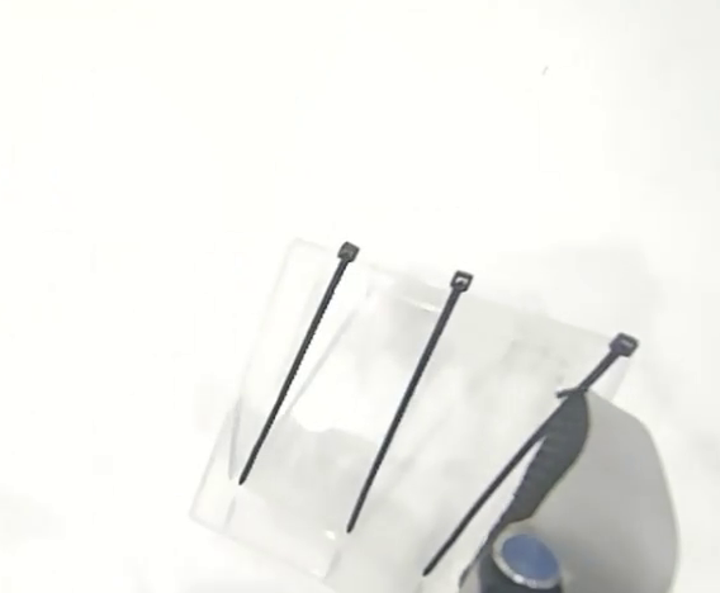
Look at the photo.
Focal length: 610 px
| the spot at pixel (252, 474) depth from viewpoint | 20.3 cm |
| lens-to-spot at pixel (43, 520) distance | 20.9 cm |
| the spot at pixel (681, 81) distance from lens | 20.7 cm |
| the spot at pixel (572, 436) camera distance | 10.0 cm |
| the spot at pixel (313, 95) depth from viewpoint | 21.8 cm |
